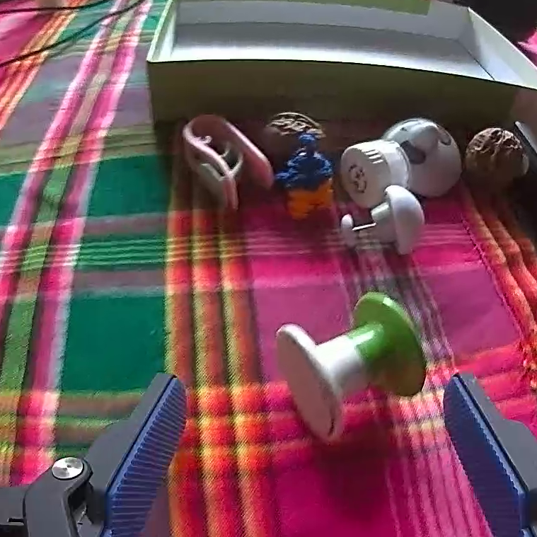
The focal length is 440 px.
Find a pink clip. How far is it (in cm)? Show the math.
Location: (218, 150)
Opposite edges: (200, 179), (248, 138)
Apparent size = sqrt((248 - 200)**2 + (179 - 138)**2) = 63 px
Physical size ~ 2.6 cm
Depth = focal length * physical size / apparent size = 440 * 2.6 / 63 = 18.2 cm
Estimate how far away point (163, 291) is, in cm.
14.7
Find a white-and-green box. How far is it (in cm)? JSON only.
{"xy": [285, 29], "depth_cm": 29.8}
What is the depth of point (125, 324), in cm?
13.8
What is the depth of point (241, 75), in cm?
19.4
